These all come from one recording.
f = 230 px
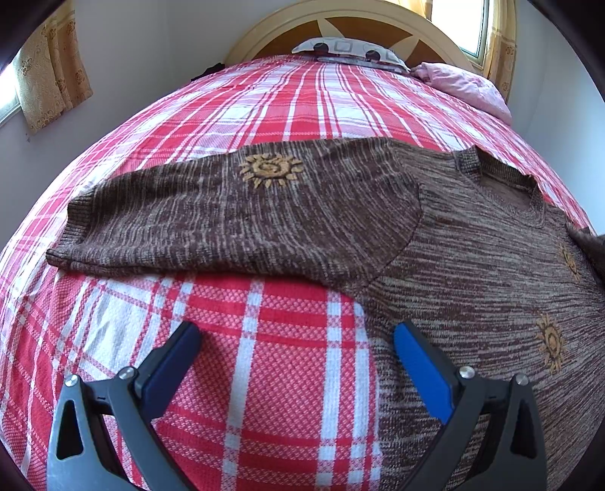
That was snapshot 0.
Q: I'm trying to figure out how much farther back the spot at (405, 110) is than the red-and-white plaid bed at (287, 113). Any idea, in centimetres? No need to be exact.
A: About 6 cm
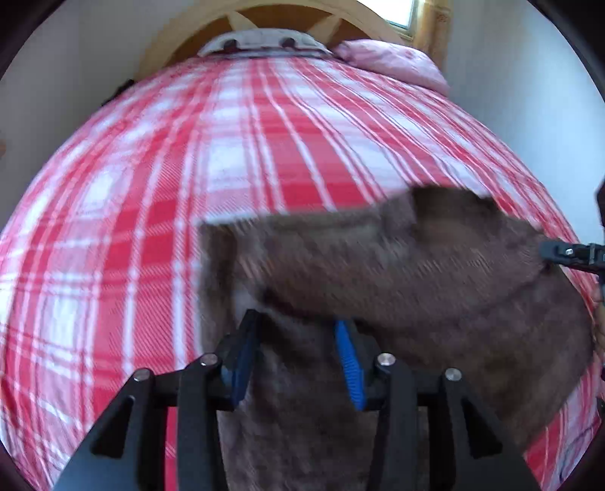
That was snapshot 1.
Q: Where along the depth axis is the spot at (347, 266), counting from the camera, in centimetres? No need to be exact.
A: About 14 cm
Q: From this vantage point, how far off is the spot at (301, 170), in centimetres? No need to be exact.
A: About 21 cm
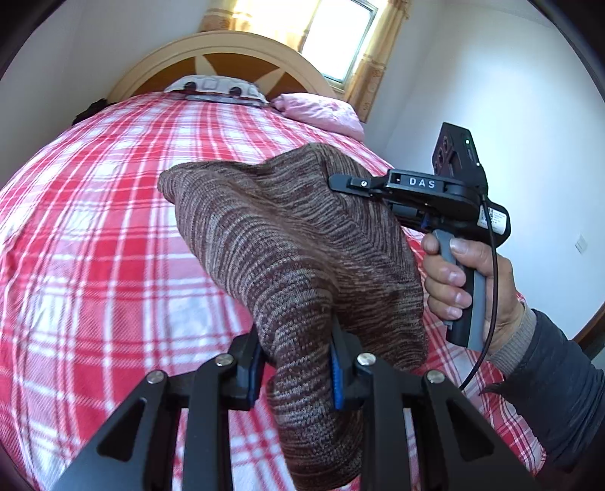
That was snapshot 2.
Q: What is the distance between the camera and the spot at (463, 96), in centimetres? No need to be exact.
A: About 118 cm
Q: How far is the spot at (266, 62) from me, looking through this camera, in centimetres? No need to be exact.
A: About 120 cm
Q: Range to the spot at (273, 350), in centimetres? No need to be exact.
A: About 9 cm
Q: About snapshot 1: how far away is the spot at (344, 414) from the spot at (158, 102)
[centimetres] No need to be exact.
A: About 65 cm
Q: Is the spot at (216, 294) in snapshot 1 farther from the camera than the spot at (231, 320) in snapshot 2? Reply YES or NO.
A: NO
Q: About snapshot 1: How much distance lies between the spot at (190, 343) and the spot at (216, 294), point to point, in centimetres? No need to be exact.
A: About 4 cm
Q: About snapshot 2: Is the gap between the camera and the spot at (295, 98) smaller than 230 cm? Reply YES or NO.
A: YES
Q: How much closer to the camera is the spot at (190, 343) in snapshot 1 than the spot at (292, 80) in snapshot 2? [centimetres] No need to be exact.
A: 124 cm
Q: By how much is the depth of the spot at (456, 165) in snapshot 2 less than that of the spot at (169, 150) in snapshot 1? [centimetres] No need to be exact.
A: 7 cm
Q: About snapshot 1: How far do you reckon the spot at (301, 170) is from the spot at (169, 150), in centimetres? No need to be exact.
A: About 17 cm
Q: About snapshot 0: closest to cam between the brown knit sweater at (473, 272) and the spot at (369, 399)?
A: The spot at (369, 399)
